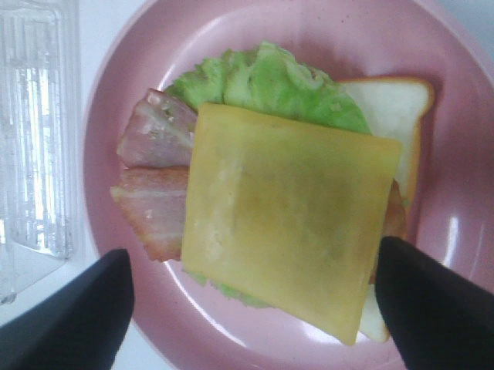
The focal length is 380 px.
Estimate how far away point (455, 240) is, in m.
0.162
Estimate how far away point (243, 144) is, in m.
0.162
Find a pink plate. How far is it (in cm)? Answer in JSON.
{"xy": [350, 38], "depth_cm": 16.3}
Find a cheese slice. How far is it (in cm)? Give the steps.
Pixel: (287, 194)
Opposite edges: (264, 301), (301, 123)
Size in pixels = sqrt((301 - 264)**2 + (301 - 123)**2) = 182 px
Physical size ~ 7.8 cm
Distance = focal length * physical size / size in pixels = 380 * 7.8 / 182 = 16.3 cm
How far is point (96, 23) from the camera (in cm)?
22.5
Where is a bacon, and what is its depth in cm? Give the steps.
Pixel: (150, 194)
Opposite edges: (149, 167), (149, 257)
Size in pixels = 257 - 167 = 90 px
Physical size ~ 4.7 cm
Distance = focal length * physical size / size in pixels = 380 * 4.7 / 90 = 19.8 cm
